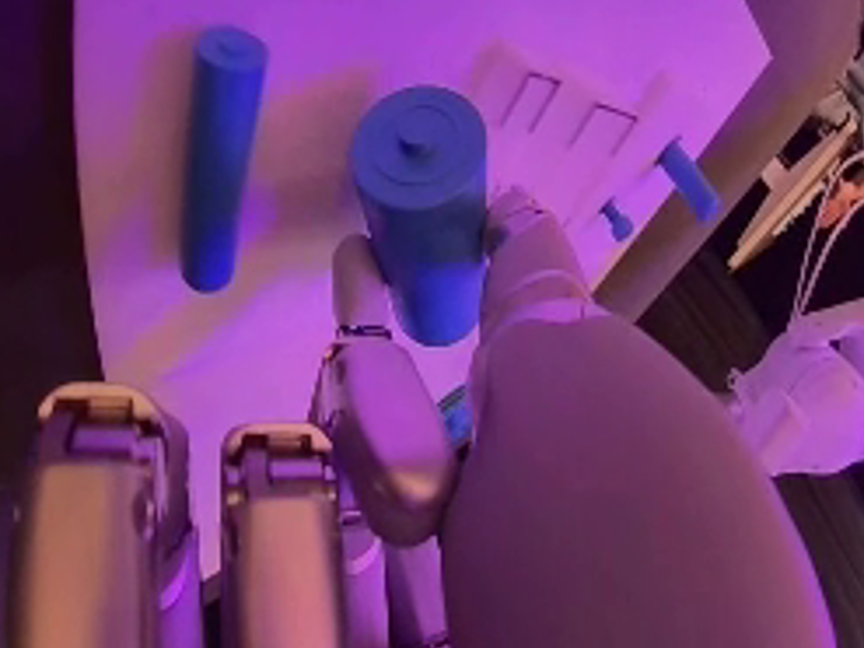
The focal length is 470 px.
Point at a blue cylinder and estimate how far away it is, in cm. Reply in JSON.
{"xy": [229, 64], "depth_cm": 7.1}
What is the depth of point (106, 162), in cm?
7.8
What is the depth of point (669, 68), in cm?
19.6
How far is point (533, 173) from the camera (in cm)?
16.6
